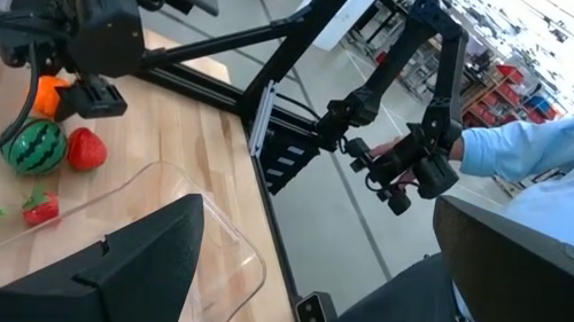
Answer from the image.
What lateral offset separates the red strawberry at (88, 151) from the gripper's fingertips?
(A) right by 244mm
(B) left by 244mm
B
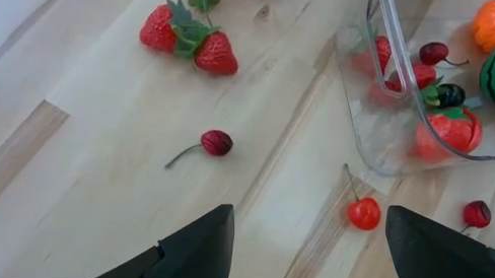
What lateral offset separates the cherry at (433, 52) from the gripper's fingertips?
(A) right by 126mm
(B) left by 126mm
A
